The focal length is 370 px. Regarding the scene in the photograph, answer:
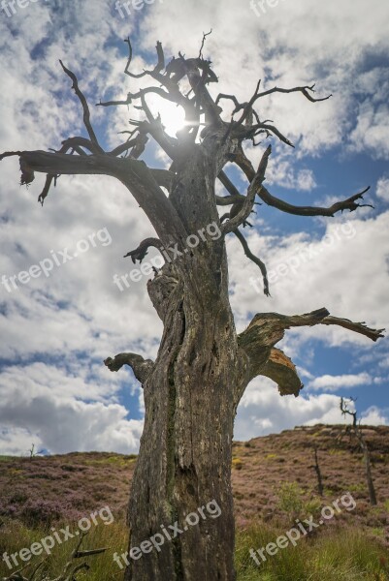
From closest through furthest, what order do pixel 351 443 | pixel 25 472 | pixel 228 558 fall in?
1. pixel 228 558
2. pixel 25 472
3. pixel 351 443

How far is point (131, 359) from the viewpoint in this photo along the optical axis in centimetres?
448

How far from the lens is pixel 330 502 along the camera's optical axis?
2036 centimetres

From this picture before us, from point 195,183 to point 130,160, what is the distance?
0.95 metres

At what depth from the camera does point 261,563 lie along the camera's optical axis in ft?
21.7

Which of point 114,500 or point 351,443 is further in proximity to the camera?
point 351,443

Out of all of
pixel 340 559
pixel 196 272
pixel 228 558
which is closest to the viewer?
pixel 228 558

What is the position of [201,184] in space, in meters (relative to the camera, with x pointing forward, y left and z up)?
(4.85, -0.09, 1.41)

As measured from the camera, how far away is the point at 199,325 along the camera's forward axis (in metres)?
3.59

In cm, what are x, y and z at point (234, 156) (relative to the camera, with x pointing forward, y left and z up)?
(612, -67, 225)

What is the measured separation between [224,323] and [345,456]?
1314 inches

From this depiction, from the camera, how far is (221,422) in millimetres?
3115

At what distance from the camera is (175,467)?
2.68 metres

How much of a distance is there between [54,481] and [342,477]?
19260mm

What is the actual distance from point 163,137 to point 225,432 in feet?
14.5

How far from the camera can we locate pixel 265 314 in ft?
15.8

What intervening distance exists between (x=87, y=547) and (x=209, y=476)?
4727 millimetres

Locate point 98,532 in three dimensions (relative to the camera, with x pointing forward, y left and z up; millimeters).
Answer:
(6816, 1791, -4513)

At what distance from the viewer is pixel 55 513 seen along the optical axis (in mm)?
12133

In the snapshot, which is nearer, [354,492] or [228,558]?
[228,558]

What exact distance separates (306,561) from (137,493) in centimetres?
556

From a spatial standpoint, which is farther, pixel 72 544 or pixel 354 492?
pixel 354 492

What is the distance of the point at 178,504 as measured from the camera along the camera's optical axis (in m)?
2.50
